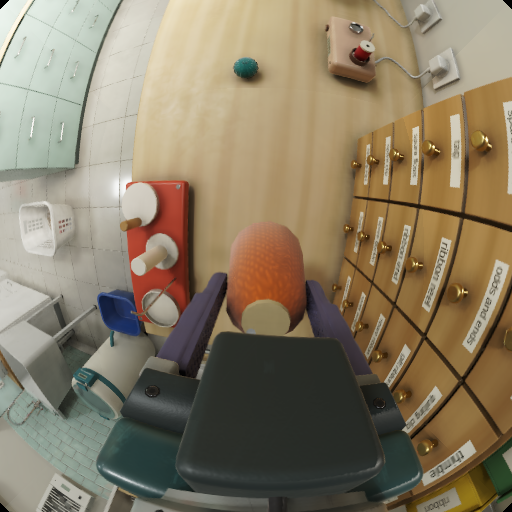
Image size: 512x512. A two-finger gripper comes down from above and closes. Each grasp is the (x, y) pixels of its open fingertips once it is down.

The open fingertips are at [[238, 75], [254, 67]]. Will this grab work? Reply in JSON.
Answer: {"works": false, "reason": "too_narrow"}

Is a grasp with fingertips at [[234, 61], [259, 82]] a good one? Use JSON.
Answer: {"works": true}

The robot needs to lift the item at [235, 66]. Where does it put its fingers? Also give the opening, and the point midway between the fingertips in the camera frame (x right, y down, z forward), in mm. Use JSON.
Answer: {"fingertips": [[229, 74], [263, 69]], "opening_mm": 66, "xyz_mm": [-18, -347, 299]}

